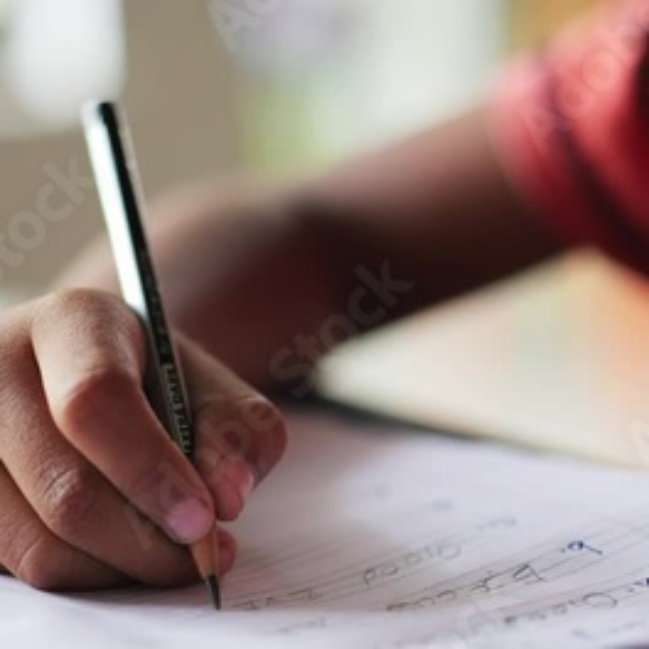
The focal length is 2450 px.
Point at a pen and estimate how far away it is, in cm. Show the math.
Location: (143, 298)
Opposite edges: (99, 106), (217, 608)
Apparent size = √((217 − 99)² + (608 − 106)²) = 516 px
Physical size ≈ 11.5 cm
Depth = focal length × physical size ÷ apparent size = 2450 × 11.5 ÷ 516 = 54.6 cm
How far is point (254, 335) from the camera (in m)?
0.737
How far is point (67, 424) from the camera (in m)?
0.510
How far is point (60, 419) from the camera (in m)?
0.510
